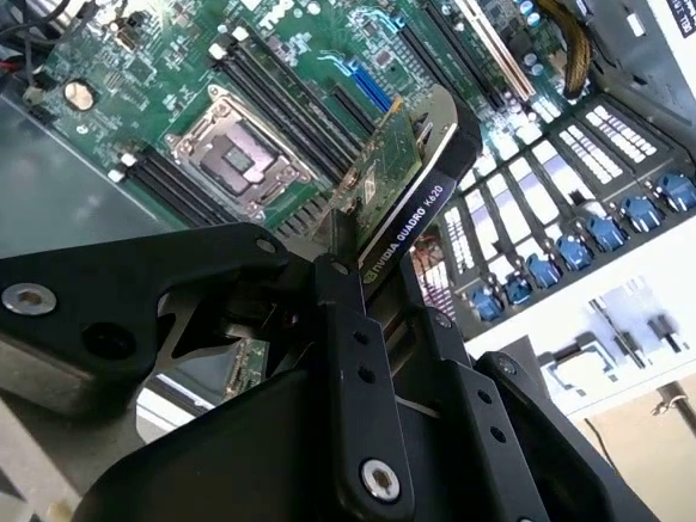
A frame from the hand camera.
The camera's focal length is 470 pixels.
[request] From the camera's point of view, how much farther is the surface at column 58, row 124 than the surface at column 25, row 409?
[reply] Around 304 mm.
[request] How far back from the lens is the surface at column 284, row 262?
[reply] Around 107 mm.
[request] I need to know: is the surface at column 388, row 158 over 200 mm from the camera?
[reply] No.
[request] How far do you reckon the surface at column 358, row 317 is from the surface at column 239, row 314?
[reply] Around 28 mm.
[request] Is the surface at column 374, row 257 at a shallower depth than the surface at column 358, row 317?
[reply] No.
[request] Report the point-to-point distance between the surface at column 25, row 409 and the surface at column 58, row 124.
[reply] Around 377 mm.
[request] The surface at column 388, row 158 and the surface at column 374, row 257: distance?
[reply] Around 36 mm.
